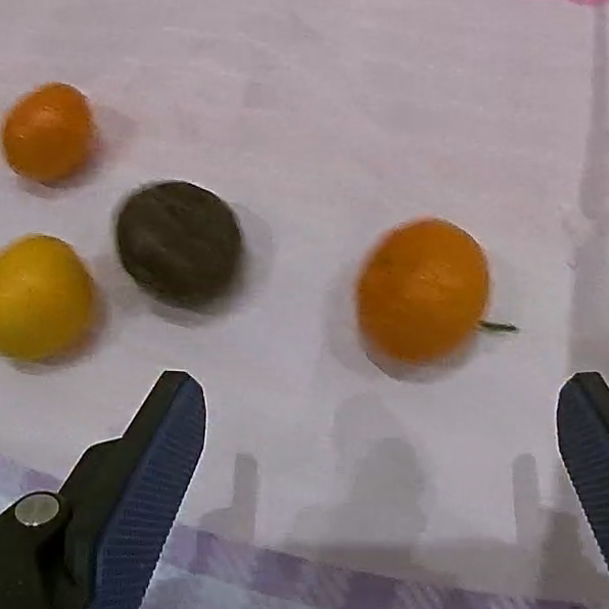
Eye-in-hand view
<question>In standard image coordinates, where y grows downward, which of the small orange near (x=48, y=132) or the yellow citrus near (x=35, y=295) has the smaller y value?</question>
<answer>the small orange</answer>
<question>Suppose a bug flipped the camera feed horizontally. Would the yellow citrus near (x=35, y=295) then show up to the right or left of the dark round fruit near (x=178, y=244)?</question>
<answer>right</answer>
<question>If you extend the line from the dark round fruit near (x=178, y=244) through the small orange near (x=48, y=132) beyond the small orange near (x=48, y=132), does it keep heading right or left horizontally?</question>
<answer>left</answer>
